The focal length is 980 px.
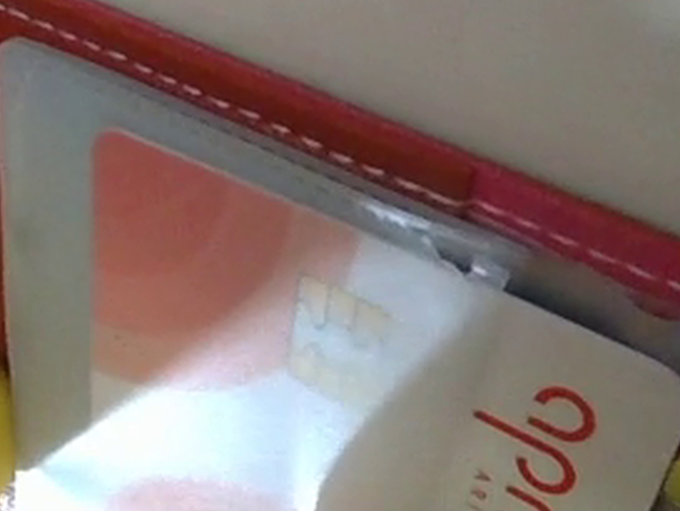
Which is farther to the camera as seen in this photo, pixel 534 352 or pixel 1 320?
pixel 1 320

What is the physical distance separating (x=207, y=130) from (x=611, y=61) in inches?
1.30

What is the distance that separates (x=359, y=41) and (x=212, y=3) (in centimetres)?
1.4

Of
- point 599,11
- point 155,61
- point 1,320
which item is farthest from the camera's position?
point 1,320

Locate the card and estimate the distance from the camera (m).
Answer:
(230, 315), 0.089 m

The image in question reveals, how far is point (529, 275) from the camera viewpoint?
7.2 centimetres

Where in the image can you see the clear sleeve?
(38,193)

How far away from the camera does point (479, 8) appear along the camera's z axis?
0.068m

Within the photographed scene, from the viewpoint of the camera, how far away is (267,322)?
87 mm

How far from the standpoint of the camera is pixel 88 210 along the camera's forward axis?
3.69 inches

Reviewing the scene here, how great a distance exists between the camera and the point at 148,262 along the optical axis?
0.304ft

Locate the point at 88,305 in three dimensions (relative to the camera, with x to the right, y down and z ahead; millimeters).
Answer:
(-26, 5, 100)

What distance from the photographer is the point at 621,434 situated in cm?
7.3

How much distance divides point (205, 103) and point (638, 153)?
3.6cm

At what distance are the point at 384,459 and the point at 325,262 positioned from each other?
1.9cm

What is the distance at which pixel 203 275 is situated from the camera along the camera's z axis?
3.51 inches

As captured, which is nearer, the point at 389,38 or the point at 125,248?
the point at 389,38

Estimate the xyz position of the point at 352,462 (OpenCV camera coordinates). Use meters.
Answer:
(0.001, 0.019, 0.089)

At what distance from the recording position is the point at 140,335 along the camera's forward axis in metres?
0.098
